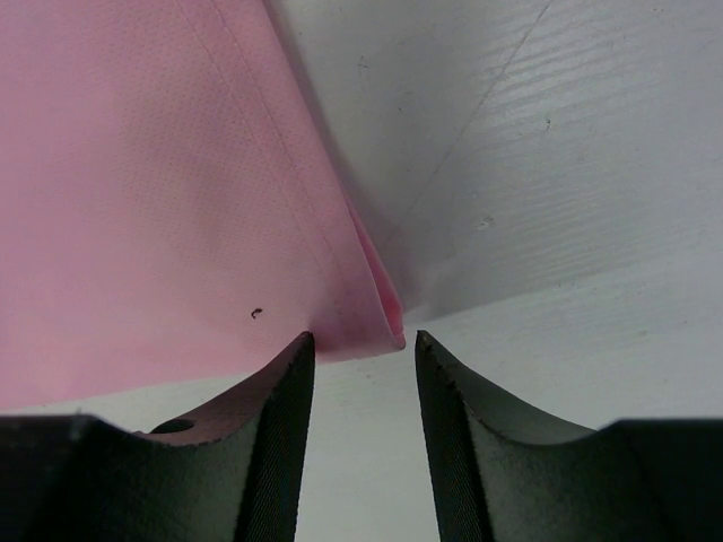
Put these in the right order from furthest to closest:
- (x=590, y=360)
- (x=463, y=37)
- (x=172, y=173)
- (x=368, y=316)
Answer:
(x=590, y=360) → (x=368, y=316) → (x=172, y=173) → (x=463, y=37)

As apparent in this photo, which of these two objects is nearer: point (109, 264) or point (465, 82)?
point (465, 82)

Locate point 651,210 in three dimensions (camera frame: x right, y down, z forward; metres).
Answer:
(0.078, -0.019, 0.122)

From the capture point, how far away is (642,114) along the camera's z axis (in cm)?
10.5

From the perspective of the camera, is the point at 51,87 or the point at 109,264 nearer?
the point at 51,87

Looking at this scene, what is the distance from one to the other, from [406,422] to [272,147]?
0.136m

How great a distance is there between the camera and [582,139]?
0.360 ft

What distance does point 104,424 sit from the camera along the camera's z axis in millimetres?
36

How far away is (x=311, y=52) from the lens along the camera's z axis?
3.93 inches

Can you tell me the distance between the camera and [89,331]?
15.6 cm

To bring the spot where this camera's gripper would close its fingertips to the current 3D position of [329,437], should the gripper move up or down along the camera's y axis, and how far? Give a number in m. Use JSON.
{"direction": "down", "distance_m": 0.057}

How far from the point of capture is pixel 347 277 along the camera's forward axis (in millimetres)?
131

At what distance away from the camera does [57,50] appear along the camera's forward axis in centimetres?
10.0

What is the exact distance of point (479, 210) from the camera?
0.124 metres

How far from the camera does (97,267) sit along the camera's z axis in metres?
0.139

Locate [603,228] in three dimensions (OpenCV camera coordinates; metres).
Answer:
(0.067, -0.014, 0.126)

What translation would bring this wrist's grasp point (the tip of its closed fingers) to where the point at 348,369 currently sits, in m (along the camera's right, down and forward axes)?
(-0.007, 0.018, 0.025)

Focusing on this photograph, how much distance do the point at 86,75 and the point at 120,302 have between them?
0.238 feet

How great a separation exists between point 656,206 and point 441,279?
6.3cm

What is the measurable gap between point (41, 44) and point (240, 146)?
0.048 metres

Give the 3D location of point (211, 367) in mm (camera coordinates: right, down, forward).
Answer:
(-57, 32, 159)

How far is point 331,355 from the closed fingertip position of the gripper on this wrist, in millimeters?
14

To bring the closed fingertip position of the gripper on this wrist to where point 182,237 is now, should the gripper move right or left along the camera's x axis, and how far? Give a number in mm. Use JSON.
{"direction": "left", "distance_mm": 54}

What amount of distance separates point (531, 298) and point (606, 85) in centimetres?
6.7

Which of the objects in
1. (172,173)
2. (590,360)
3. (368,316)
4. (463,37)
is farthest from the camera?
(590,360)

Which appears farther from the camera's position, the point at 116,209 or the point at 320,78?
the point at 116,209

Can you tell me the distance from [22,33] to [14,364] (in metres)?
0.132
